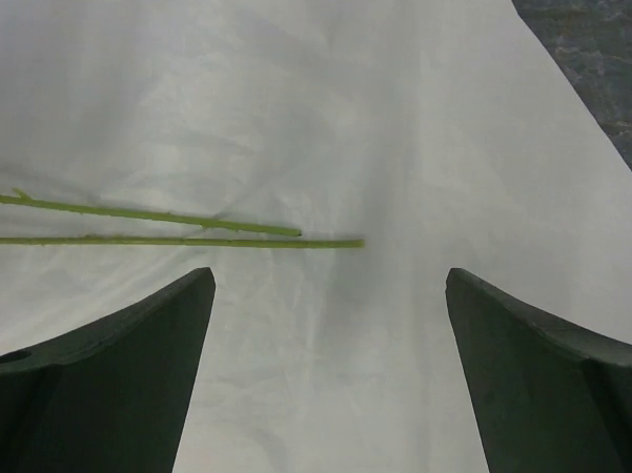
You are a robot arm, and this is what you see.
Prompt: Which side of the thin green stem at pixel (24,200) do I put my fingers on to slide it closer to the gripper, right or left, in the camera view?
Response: left

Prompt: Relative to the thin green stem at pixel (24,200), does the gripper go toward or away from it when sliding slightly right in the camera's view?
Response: away from

